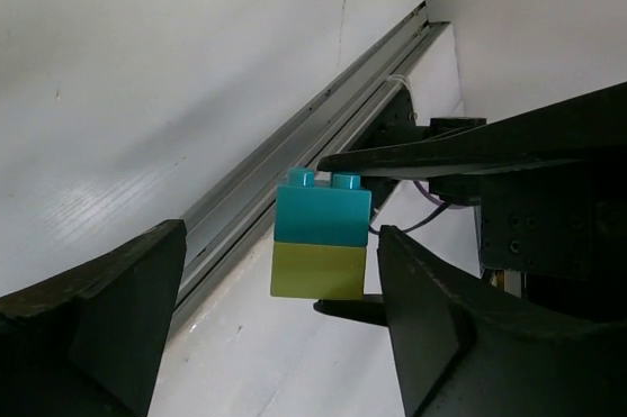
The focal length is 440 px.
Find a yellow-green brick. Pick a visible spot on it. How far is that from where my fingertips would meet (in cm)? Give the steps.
Where the fingertips would meet: pixel (278, 233), depth ≈ 14.9 cm
Yellow-green brick: pixel (307, 270), depth ≈ 15.2 cm
Ahead = object depth - fingertip depth = 15.2 - 14.9 = 0.3 cm
Right of the fingertips ≈ 1.0 cm
Down from the fingertips ≈ 1.3 cm
Total distance = √(ahead² + right² + down²) = √(0.3² + 1.0² + 1.3²) = 1.7 cm
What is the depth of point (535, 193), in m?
0.166
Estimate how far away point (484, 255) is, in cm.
18.8
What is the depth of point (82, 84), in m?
0.248
